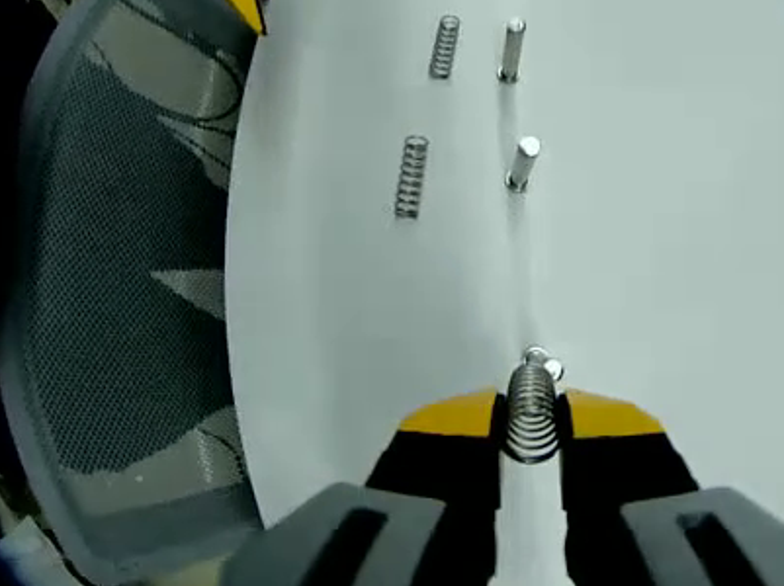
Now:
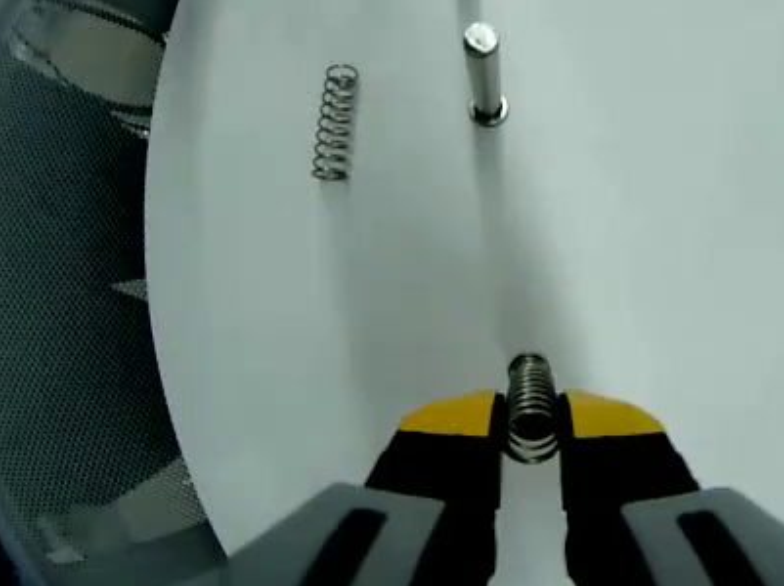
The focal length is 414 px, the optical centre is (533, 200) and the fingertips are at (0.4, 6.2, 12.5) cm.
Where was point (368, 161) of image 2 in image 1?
[431, 209]
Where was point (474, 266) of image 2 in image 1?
[501, 298]
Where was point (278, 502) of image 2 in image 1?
[318, 466]
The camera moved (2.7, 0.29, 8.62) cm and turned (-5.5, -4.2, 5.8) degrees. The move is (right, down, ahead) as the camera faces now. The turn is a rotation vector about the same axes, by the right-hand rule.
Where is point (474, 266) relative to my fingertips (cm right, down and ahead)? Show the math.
Same point in image 1: (501, 298)
Lens distortion: small
Without the rotation = (501, 298) rotated by (5.5, 4.2, -5.8) degrees = (540, 258)
Shift in x = 540 - 474 = 66 px
Pixels from centre = 540 - 533 = 7 px
Depth = (focal length * move right - pixels from centre * move ahead) / shift = (414 * 2.7 - 7 * 8.62) / 66 = (1117.8 - 60.34) / 66 = 1057.46 / 66 = 16.0 cm
Right of the camera = (x - centre x) * depth / focal length = (474 - 533) * 16.0 / 414 = -2.3 cm
Down from the camera = (y - centre y) * depth / focal length = (266 - 200) * 16.0 / 414 = 2.6 cm
Offset = (right, down, depth) - fingertips = (-2.3, 2.6, 16.0) - (0.4, 6.2, 12.5) = (-2.7, -3.6, 3.5) cm
Between the fingers? no
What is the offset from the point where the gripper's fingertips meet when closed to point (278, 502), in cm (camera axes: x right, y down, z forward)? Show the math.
Same point in image 1: (318, 466)
Lens distortion: too large to triangulate
Depth by eye ~ 13.3 cm
Right of the camera ~ -12.6 cm
Down from the camera ~ 14.9 cm
Offset = (right, down, depth) - fingertips = (-12.6, 14.9, 13.3) - (0.4, 6.2, 12.5) = (-13.0, 8.7, 0.8) cm
Between the fingers? no
